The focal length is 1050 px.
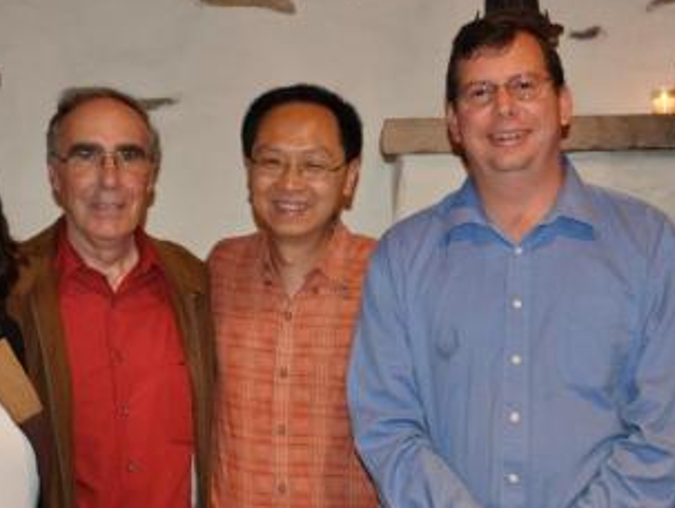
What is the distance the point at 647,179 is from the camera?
2.49 m

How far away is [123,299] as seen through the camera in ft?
6.44

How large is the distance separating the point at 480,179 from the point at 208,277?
2.05 feet

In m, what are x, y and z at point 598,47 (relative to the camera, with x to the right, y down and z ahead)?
(0.72, -0.56, 2.91)

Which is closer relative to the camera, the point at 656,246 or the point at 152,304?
the point at 656,246

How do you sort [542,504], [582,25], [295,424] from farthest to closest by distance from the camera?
[582,25] > [295,424] > [542,504]

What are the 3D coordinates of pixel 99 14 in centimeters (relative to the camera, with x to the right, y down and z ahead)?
(-67, -67, 298)

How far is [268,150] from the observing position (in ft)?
6.44

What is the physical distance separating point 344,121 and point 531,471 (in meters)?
0.79

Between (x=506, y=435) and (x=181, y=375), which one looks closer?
(x=506, y=435)

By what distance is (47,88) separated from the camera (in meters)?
2.98

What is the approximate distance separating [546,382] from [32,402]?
781mm

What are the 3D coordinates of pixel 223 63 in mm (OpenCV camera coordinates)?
(-316, -528, 2958)

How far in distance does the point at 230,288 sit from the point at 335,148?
339 mm

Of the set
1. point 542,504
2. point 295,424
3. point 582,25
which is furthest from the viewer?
point 582,25

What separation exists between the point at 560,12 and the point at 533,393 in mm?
1624

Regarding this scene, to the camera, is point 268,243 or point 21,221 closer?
point 268,243

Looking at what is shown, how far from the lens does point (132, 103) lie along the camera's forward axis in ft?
6.65

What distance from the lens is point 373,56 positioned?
2.93 metres

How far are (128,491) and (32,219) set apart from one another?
1.34 metres

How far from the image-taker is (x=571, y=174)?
174 centimetres

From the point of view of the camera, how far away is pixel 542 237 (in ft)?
5.47

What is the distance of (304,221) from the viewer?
190cm
